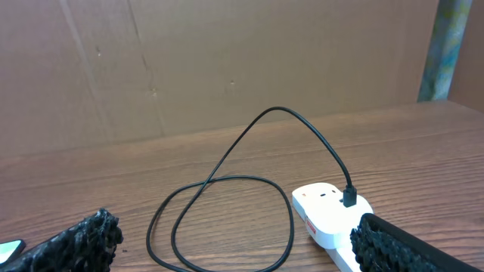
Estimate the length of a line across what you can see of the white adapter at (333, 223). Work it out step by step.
Actual size ≈ 7.2 cm
Edge pixels: (315, 240), (364, 198)
Size in the image = sqrt((364 - 315)^2 + (240 - 198)^2) = 65 px
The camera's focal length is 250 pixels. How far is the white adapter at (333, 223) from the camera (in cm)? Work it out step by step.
Distance = focal length * actual size / size in the image = 250 * 7.2 / 65 = 27.7 cm
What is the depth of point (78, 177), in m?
0.508
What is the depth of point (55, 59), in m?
0.556
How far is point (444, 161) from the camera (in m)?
0.407
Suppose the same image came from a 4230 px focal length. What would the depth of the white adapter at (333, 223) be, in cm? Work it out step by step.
Distance = focal length * actual size / size in the image = 4230 * 7.2 / 65 = 468.6 cm
